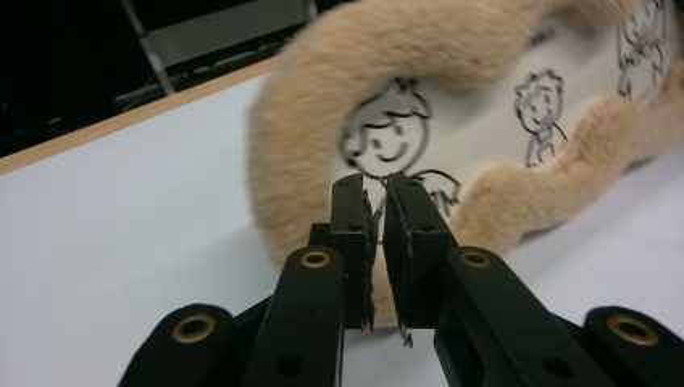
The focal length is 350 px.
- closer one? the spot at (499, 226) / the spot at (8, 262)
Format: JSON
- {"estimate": "spot at (499, 226)"}
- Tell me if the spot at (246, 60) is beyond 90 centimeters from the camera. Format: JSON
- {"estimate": true}
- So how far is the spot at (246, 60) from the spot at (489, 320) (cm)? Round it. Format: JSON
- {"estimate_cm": 218}
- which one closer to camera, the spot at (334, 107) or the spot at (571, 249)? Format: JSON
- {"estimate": "spot at (334, 107)"}
